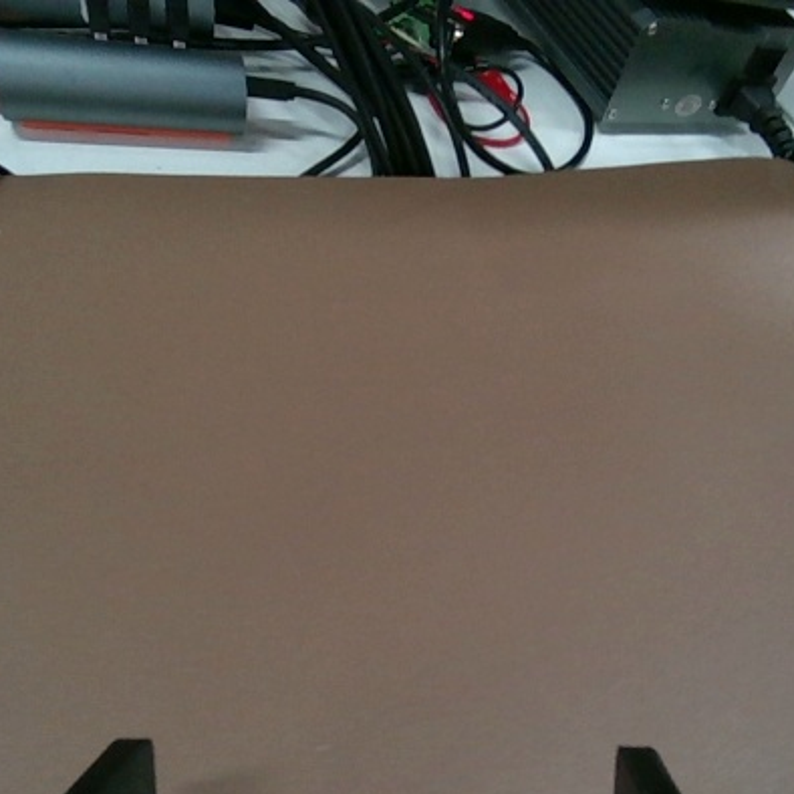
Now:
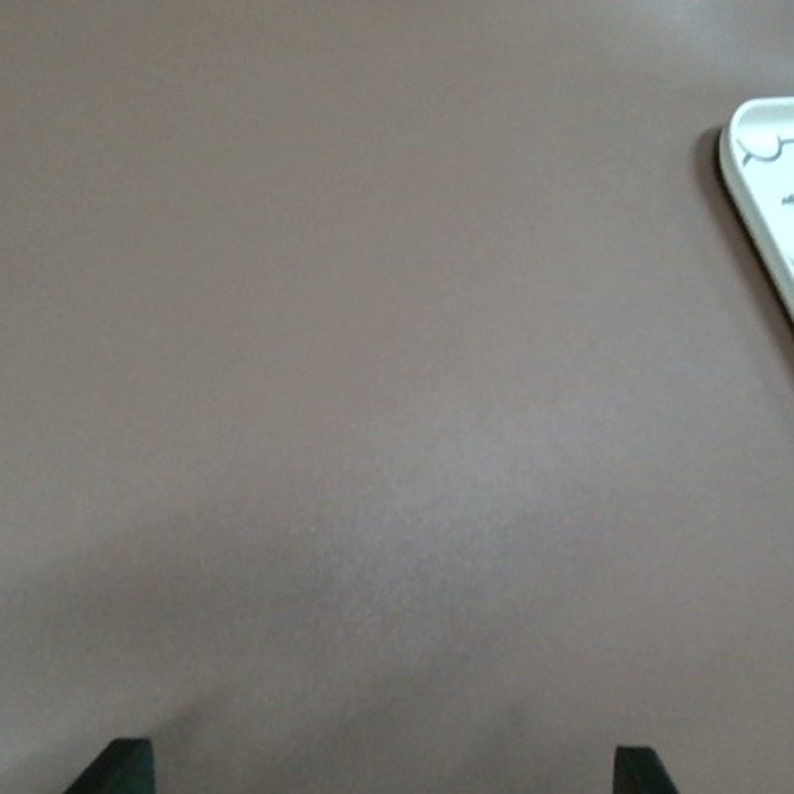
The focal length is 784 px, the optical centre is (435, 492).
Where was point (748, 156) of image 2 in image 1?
out of view
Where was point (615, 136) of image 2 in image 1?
[744, 392]
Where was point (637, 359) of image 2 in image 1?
[756, 620]
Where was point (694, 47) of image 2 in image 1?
out of view
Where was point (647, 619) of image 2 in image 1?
out of view
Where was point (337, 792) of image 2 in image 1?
out of view
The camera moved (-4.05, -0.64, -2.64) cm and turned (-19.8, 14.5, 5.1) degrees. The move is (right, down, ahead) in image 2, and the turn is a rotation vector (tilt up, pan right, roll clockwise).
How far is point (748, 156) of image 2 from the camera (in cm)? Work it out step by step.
In image 1: out of view, so can't triangulate
Depth by eye: about 36.7 cm
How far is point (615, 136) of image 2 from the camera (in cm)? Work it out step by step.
In image 1: (744, 392)
Lens distortion: small
Corrected for the turn = (744, 392) rotated by (19.8, -14.5, -5.1) degrees = (529, 87)
Parallax in x = 529 - 615 = -86 px
Pixels from centre = 529 - 435 = 94 px
Depth = (focal length * move right - pixels from centre * move ahead) / parallax = (784 * (-4.05) - 94 * (-2.64)) / (-86) = (-3175.2 - (-248.16)) / (-86) = -2927.04 / (-86) = 34.0 cm
